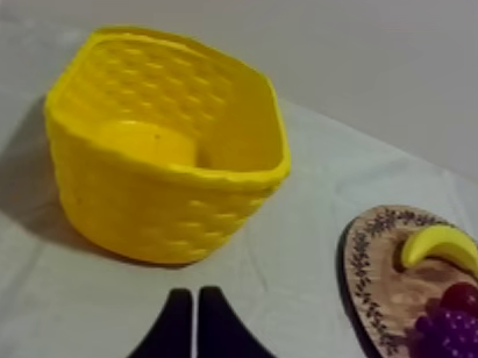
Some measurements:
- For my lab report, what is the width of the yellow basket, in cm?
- 18.0 cm
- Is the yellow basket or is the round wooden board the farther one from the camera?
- the yellow basket
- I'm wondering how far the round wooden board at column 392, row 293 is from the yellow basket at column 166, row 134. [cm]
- 29.9 cm
